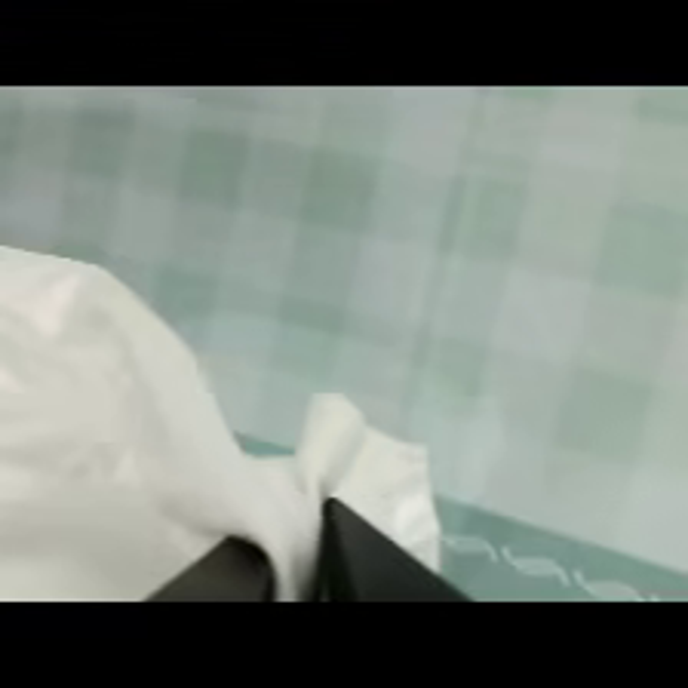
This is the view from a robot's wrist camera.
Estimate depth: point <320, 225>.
roughly 15.7 inches

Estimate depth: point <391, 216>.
roughly 15.3 inches

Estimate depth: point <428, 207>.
roughly 15.0 inches

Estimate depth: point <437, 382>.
roughly 15.0 inches

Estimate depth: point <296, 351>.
roughly 16.0 inches

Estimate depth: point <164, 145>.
roughly 16.9 inches

